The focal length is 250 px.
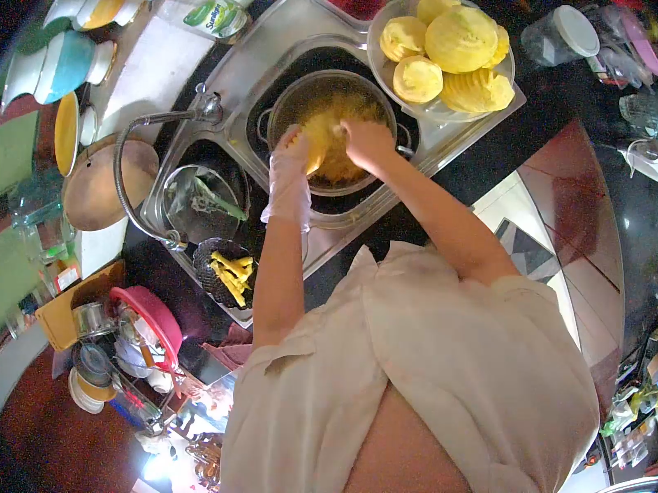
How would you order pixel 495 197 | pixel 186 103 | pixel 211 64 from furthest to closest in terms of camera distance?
pixel 495 197, pixel 186 103, pixel 211 64

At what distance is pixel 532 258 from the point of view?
1.18m

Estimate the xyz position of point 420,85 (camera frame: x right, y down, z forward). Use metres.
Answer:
(0.110, -0.202, 0.253)

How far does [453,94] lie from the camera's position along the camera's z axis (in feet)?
0.93

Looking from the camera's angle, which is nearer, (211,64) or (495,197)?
(211,64)

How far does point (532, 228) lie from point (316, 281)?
4.236 feet

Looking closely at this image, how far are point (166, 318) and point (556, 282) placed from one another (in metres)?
2.16

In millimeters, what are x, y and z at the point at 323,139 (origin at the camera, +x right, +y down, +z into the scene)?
(-12, -208, 461)

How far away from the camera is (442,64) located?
0.765 ft

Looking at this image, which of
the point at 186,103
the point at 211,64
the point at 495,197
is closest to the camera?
the point at 211,64

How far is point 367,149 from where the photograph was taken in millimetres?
383

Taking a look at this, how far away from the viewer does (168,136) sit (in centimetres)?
48.4

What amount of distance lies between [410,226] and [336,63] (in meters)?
0.36

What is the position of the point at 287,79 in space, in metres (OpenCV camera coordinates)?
(-0.088, -0.329, 0.417)

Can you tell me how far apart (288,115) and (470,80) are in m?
0.35

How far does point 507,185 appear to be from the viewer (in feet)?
3.53

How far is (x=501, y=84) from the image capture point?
0.690 ft

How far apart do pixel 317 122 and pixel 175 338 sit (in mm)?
870

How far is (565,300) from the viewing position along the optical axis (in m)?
1.15

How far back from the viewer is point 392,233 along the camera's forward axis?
47.5 centimetres

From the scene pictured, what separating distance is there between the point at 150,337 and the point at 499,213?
64.92 inches

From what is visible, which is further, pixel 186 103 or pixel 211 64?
pixel 186 103
